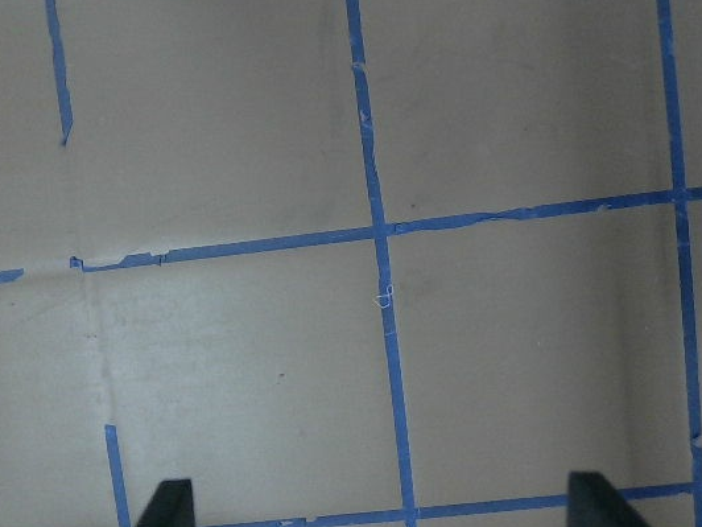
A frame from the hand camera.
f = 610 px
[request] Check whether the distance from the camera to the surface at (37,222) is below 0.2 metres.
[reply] No.
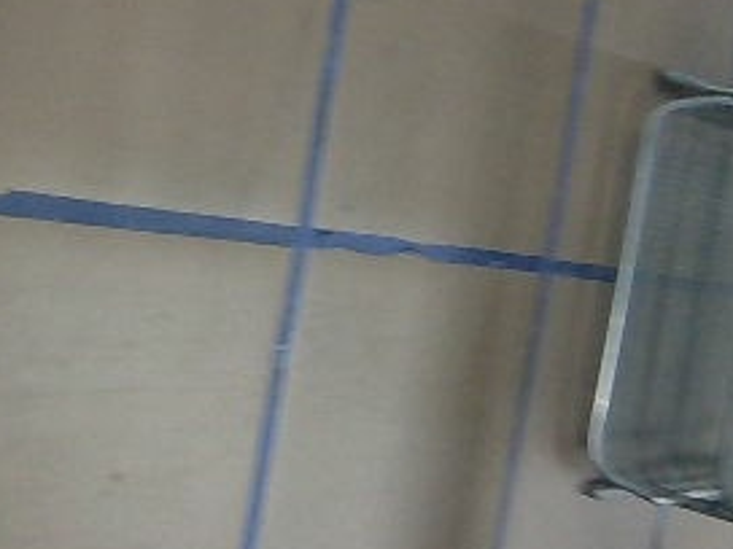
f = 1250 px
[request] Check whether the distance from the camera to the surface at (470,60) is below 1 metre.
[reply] Yes.
